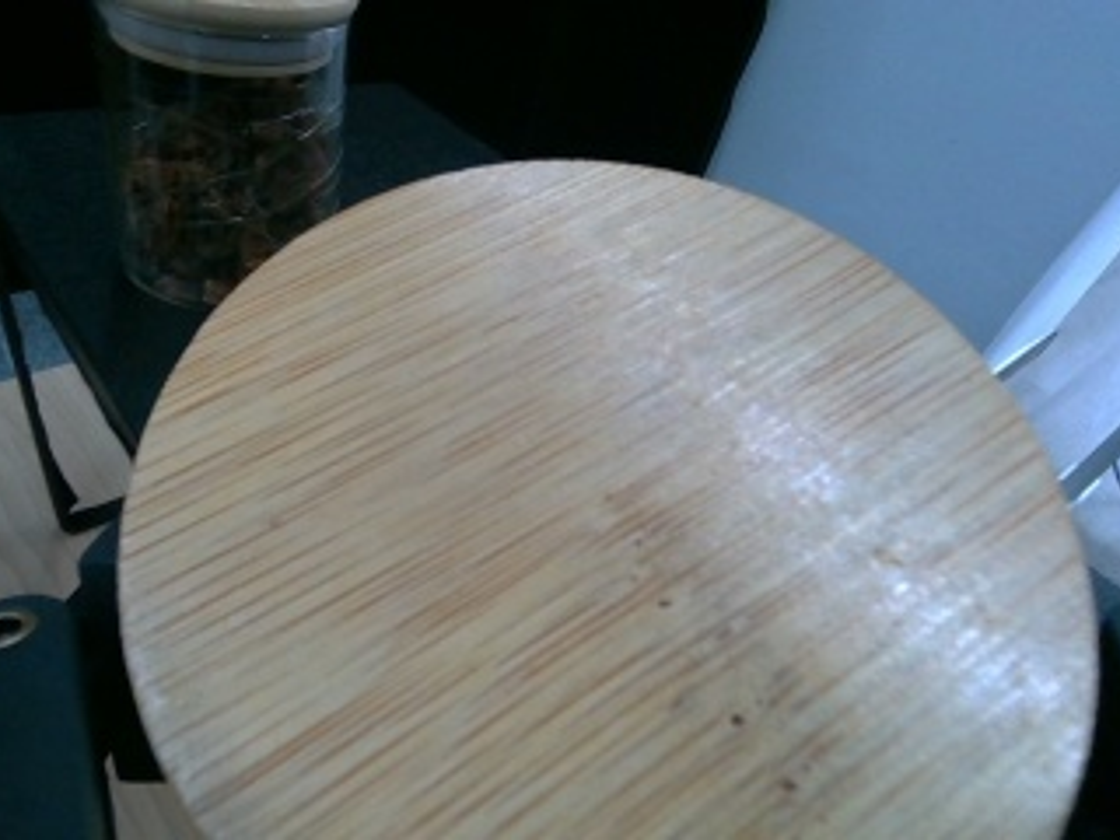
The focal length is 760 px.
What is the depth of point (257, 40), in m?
0.179
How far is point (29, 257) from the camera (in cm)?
22.8
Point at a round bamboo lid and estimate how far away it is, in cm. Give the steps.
Position in the image: (603, 509)
Edge pixels: (127, 500), (1062, 500)
Size in the image = 1062 - 127 = 935 px
Physical size ≈ 8.6 cm
Distance = focal length · physical size / size in the image = 760 · 8.6 / 935 = 7.0 cm
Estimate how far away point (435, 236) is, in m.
0.085
